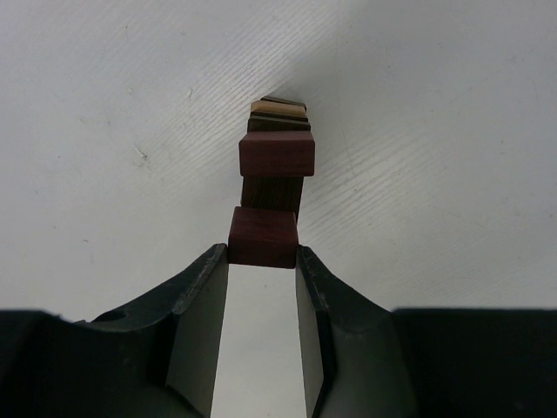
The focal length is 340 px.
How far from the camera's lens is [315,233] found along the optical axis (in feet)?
0.90

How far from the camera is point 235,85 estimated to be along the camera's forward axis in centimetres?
23.6

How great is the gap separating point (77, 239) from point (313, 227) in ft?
0.66

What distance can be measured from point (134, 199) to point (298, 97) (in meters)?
0.15

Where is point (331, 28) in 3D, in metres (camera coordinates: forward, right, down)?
(0.219, 0.036, -0.121)

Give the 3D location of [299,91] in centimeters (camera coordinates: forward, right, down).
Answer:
(23.5, 1.7, -8.5)

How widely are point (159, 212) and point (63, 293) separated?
0.433ft

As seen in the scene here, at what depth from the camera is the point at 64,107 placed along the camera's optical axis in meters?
0.25

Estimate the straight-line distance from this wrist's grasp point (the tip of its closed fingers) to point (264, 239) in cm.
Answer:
1.0

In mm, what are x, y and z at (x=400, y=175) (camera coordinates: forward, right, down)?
(252, 94, -29)

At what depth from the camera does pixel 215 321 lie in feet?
0.39

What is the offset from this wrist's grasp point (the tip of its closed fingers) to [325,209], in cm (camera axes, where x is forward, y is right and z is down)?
(11.6, 4.5, -2.1)

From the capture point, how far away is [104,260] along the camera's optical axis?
29.5cm

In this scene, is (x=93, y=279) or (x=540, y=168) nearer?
(x=540, y=168)

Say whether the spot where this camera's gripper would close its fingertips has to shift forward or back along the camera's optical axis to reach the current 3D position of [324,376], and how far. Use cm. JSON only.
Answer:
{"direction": "back", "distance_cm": 8.3}

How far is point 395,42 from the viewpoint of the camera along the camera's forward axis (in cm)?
22.0

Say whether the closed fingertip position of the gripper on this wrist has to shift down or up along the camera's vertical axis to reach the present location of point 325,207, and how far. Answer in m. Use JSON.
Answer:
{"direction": "up", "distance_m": 0.022}

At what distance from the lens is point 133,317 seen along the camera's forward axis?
0.236ft

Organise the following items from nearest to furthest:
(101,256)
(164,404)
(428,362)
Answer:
1. (428,362)
2. (164,404)
3. (101,256)

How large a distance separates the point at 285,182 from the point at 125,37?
16.5 centimetres

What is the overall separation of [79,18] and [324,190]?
206 millimetres

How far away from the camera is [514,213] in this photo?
0.847 feet

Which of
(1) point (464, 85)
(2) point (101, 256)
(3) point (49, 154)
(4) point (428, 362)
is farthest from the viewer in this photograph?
(2) point (101, 256)

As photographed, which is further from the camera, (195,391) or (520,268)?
(520,268)

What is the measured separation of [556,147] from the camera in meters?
0.24

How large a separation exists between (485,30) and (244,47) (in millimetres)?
155

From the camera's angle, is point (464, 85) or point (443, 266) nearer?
point (464, 85)
